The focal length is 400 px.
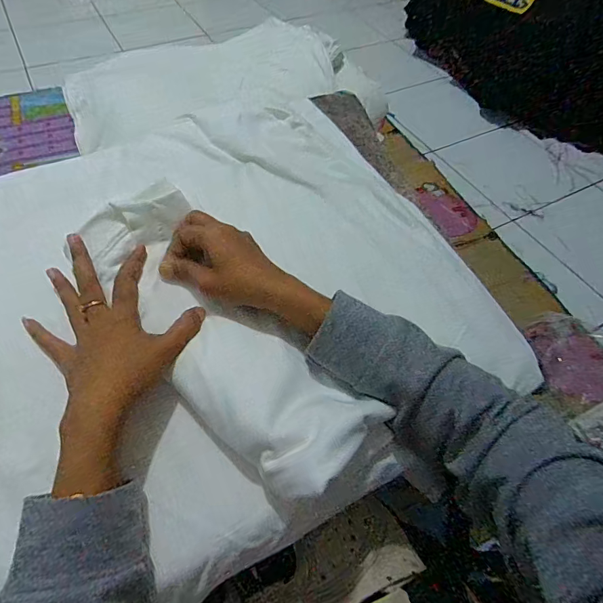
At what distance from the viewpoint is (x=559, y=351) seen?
2.431 ft

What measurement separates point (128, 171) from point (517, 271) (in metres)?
0.804

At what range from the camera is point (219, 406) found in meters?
0.321

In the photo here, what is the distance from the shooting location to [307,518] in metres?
0.339

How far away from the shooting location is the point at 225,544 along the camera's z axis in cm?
31.9

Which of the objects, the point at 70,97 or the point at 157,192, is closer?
the point at 157,192

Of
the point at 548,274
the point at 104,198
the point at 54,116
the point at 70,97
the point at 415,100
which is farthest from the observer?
the point at 415,100

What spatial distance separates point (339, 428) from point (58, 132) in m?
1.157

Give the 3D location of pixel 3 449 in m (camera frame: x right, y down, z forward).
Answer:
(-0.240, 0.119, 0.321)

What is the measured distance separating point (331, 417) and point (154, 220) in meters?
0.252

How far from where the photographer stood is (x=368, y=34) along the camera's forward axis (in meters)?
1.581

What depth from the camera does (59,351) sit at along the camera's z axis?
34.9 centimetres

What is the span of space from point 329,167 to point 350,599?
46.3cm

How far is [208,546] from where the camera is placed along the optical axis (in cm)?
31.6

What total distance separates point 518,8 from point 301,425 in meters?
1.240

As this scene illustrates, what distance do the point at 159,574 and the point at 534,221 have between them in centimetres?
102.6

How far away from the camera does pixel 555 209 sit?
91.1 cm

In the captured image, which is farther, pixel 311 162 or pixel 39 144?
pixel 39 144

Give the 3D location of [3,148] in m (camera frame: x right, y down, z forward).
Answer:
(-0.763, -0.393, 1.022)

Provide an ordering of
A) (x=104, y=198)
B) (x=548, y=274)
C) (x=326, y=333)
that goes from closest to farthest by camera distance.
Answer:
(x=326, y=333) → (x=104, y=198) → (x=548, y=274)

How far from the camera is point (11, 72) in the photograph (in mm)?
1252

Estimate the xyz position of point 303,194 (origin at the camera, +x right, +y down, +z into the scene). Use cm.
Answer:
(0.3, -12.2, 45.3)

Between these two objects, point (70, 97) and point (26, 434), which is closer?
point (26, 434)
